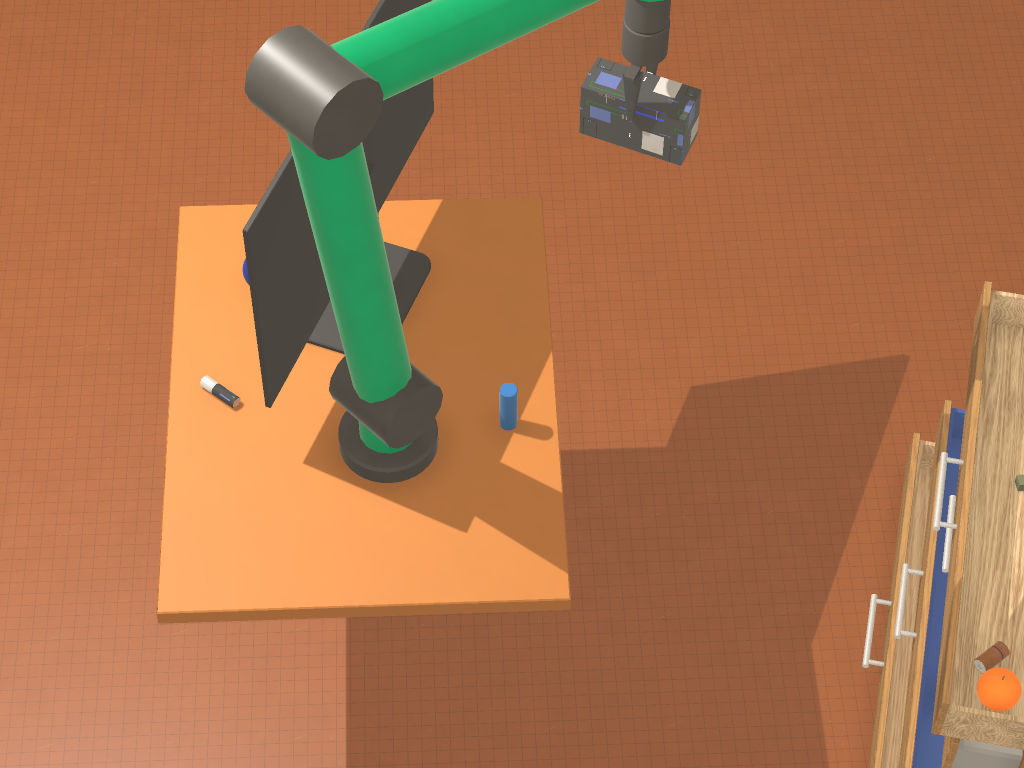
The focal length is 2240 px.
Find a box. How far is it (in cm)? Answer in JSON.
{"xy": [654, 114], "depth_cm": 314.0}
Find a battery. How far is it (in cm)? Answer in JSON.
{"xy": [220, 391], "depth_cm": 327.7}
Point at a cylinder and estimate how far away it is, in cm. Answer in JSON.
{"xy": [508, 406], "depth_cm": 321.3}
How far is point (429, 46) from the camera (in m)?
2.644
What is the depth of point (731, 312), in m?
4.336
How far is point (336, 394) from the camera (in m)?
3.138
